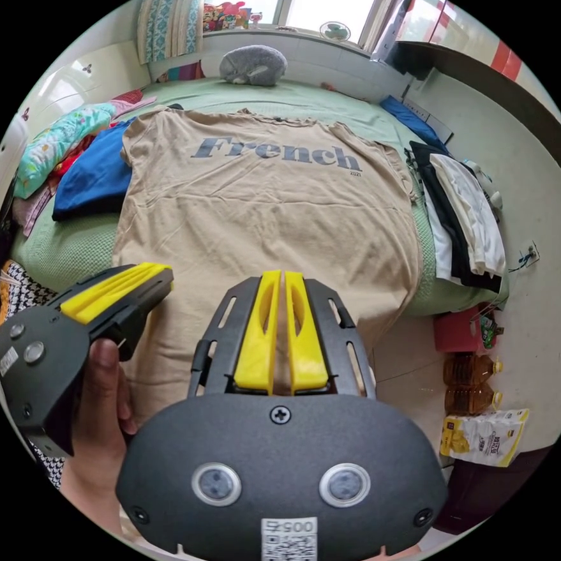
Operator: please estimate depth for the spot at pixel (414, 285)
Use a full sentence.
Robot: The camera is separated from the spot at pixel (414, 285) by 25.6 cm.
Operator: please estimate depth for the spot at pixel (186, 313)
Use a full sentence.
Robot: The camera is separated from the spot at pixel (186, 313) by 18.5 cm.
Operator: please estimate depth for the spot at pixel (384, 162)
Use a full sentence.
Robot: The camera is separated from the spot at pixel (384, 162) by 33.8 cm.
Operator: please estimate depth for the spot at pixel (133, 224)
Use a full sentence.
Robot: The camera is separated from the spot at pixel (133, 224) by 22.8 cm.
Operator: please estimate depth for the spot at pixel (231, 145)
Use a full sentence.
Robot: The camera is separated from the spot at pixel (231, 145) by 30.8 cm.
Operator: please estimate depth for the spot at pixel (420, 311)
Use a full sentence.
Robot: The camera is separated from the spot at pixel (420, 311) by 30.2 cm.
